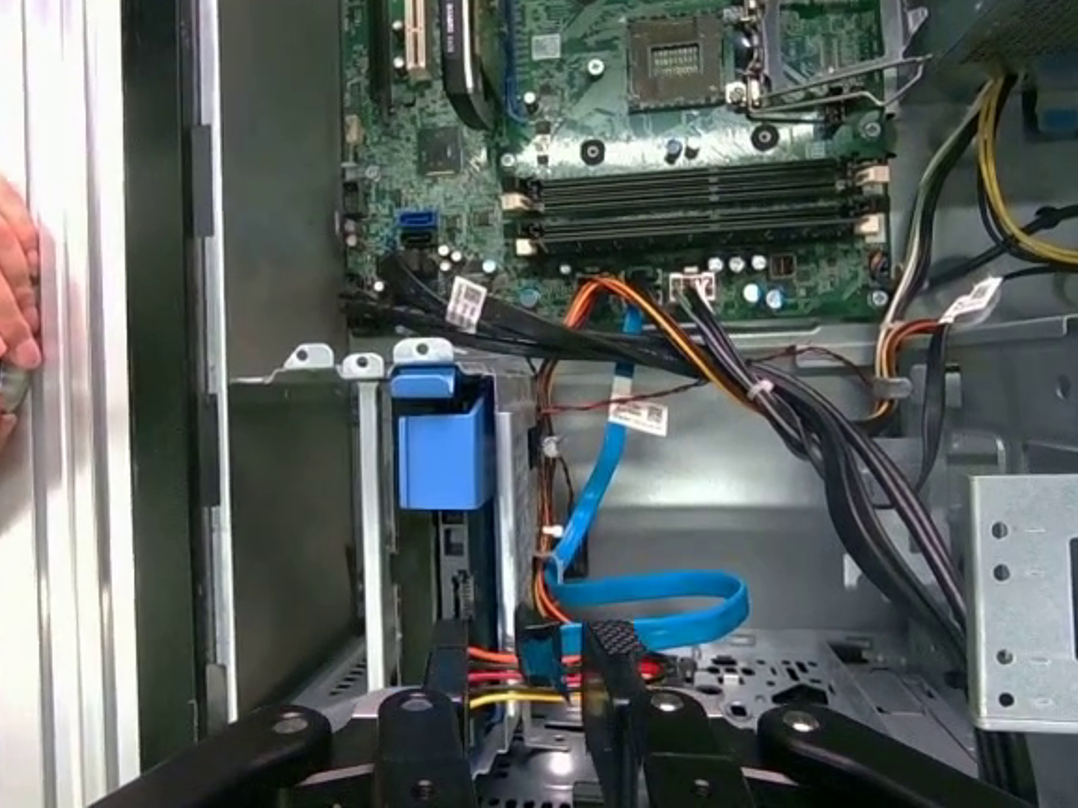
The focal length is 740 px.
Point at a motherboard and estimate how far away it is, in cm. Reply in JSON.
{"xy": [644, 97], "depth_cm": 33.3}
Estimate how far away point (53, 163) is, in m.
0.418
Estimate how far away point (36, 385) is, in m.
0.420
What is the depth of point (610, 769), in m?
0.116
